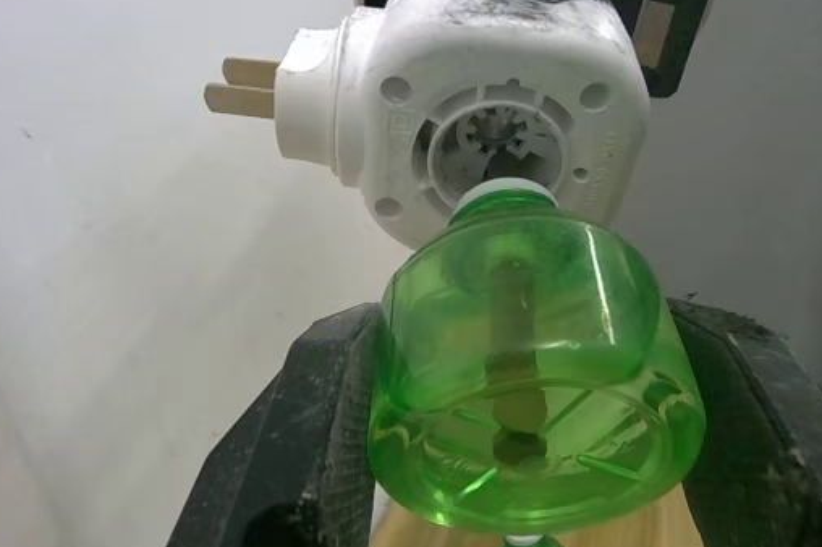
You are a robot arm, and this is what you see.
the translucent green plastic bottle located at [538, 410] - width (centimeters):
4.0
depth to the translucent green plastic bottle located at [538, 410] (centimeters):
7.7
